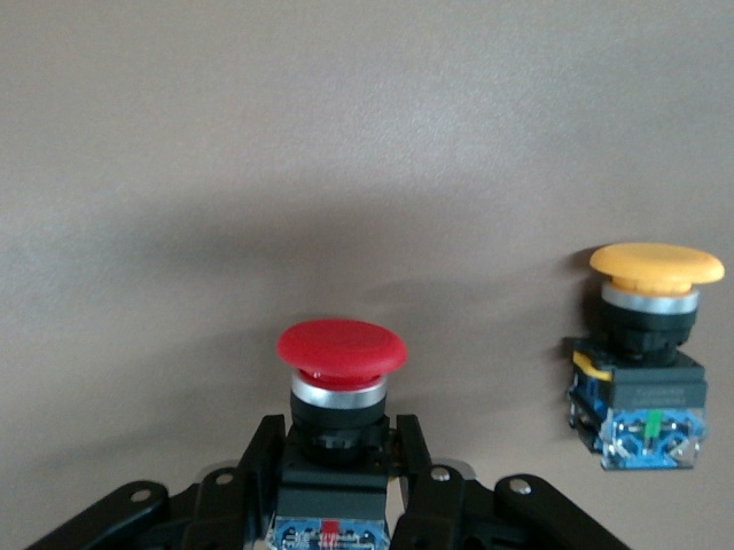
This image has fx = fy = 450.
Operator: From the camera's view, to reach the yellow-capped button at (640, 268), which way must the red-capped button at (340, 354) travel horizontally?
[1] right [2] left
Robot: 1
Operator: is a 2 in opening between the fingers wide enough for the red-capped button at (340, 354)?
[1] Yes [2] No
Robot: 1
